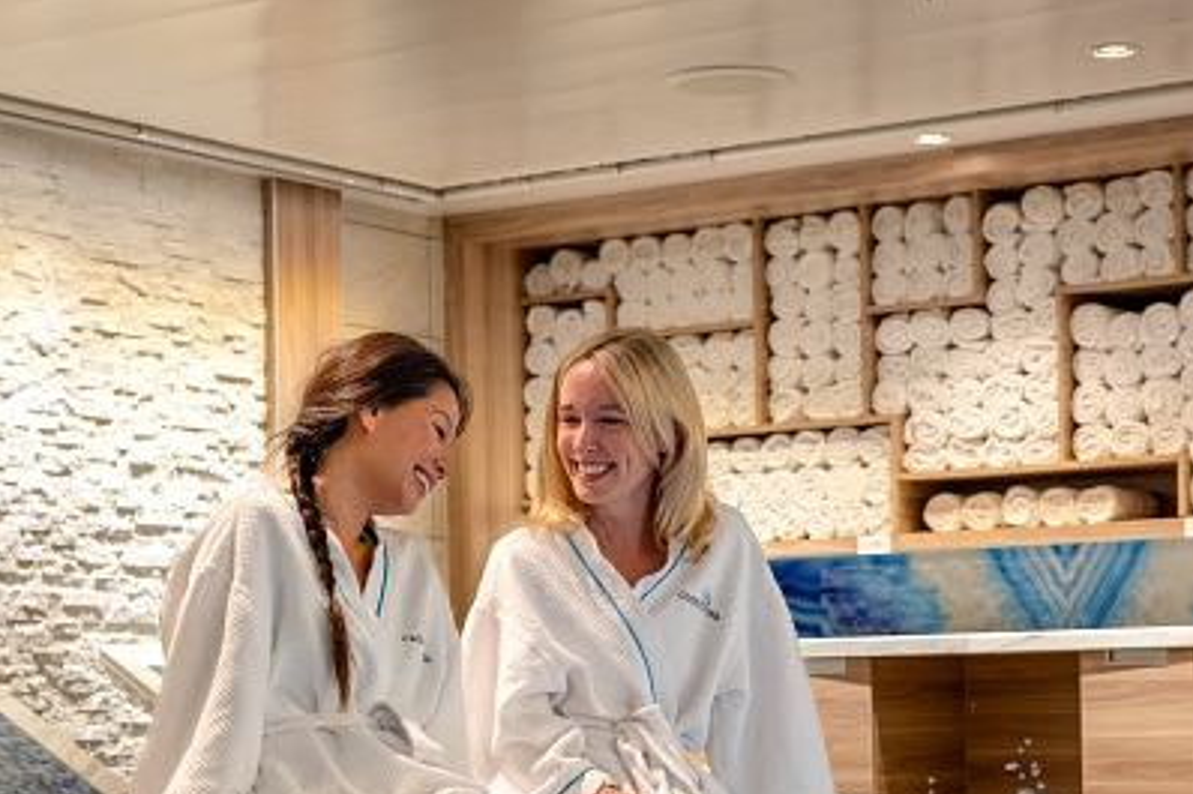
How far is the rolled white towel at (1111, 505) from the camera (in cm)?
1028.9
